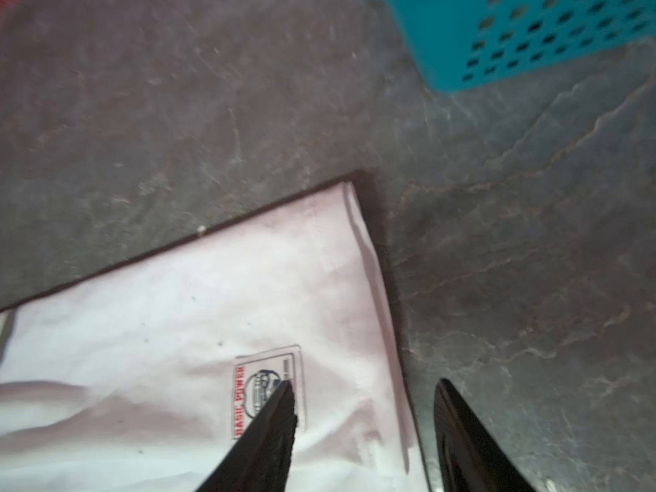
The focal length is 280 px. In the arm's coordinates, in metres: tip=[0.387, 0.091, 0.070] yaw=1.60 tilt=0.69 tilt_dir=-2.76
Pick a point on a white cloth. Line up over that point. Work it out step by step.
White cloth: at (102, 409)
Going straight down, the gripper lands at: (384, 361)
Error right in the picture ≈ -0.186 m
Error up in the picture ≈ -0.038 m
Picture right, in the arm's axes = (cos(yaw), sin(yaw)) = (cos(1.60), sin(1.60)) = (-0.029, 1.000)
Picture up, in the arm's axes = (-sin(yaw), cos(yaw)) = (-1.000, -0.029)
Move = error right * picture right + error up * picture up = -0.186 * (-0.029, 1.000) + (-0.038) * (-1.000, -0.029) = (0.043, -0.185) m
New position = tip + move = (0.387, 0.091) + (0.043, -0.185) = (0.430, -0.094) m
Distance to move = sqrt(0.043^2 + (-0.185)^2) = 0.190 m
Lined up before the move (within 0.02 m)? 0.190 >= 0.02, so no
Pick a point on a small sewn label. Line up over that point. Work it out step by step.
Small sewn label: at (268, 367)
Going straight down, the gripper lands at: (384, 361)
Error right in the picture ≈ -0.067 m
Error up in the picture ≈ -0.007 m
Picture right, in the arm's axes = (cos(yaw), sin(yaw)) = (cos(1.60), sin(1.60)) = (-0.029, 1.000)
Picture up, in the arm's axes = (-sin(yaw), cos(yaw)) = (-1.000, -0.029)
Move = error right * picture right + error up * picture up = -0.067 * (-0.029, 1.000) + (-0.007) * (-1.000, -0.029) = (0.009, -0.067) m
New position = tip + move = (0.387, 0.091) + (0.009, -0.067) = (0.396, 0.024) m
Distance to move = sqrt(0.009^2 + (-0.067)^2) = 0.068 m
Lined up before the move (within 0.02 m)? 0.068 >= 0.02, so no
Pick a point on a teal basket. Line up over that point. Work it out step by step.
Teal basket: at (477, 39)
Going straight down, the gripper lands at: (384, 361)
Error right in the picture ≈ 0.048 m
Error up in the picture ≈ 0.127 m
Picture right, in the arm's axes = (cos(yaw), sin(yaw)) = (cos(1.60), sin(1.60)) = (-0.029, 1.000)
Picture up, in the arm's axes = (-sin(yaw), cos(yaw)) = (-1.000, -0.029)
Move = error right * picture right + error up * picture up = 0.048 * (-0.029, 1.000) + 0.127 * (-1.000, -0.029) = (-0.128, 0.044) m
New position = tip + move = (0.387, 0.091) + (-0.128, 0.044) = (0.259, 0.135) m
Distance to move = sqrt((-0.128)^2 + 0.044^2) = 0.135 m
Lined up before the move (within 0.02 m)? 0.135 >= 0.02, so no
